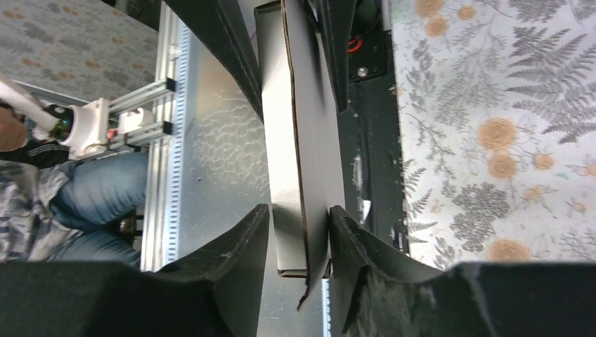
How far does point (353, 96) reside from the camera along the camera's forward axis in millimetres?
475

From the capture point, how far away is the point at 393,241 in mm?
415

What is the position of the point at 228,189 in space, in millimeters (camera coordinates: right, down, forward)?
(-141, 33, 587)

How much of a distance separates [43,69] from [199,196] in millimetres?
1682

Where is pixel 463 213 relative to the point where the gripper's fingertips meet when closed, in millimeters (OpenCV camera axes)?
(204, 33, 227)

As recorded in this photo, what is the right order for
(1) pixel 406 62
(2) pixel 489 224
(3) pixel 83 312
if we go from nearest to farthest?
(3) pixel 83 312 → (2) pixel 489 224 → (1) pixel 406 62

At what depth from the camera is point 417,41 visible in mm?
439

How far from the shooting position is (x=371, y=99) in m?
0.461

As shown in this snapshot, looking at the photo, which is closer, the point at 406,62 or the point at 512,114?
the point at 512,114

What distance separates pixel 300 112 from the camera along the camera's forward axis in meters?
0.140

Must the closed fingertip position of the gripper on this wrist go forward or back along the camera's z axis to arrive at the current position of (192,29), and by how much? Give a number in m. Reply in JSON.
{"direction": "back", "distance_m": 0.031}

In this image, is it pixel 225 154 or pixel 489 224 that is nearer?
pixel 489 224

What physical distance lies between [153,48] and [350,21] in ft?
8.330

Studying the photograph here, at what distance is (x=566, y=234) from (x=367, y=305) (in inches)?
14.79

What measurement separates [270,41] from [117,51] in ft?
7.670

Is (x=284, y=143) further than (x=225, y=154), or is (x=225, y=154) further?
(x=225, y=154)

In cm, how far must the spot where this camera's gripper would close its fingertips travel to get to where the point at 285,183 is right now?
1.6

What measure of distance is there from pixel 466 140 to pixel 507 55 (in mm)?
116

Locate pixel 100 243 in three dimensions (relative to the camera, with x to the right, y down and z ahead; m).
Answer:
(-0.575, 0.207, 0.863)

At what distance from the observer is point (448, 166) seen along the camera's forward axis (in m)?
0.393

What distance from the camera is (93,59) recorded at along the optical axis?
1.861 m

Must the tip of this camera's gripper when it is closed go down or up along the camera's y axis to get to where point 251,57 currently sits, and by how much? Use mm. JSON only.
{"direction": "up", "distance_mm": 73}

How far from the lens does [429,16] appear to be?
435mm

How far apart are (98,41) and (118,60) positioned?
145 millimetres

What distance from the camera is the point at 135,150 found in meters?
0.806

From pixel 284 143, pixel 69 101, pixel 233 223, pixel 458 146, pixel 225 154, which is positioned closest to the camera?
pixel 284 143

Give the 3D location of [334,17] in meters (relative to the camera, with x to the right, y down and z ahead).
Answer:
(0.013, -0.063, 0.122)
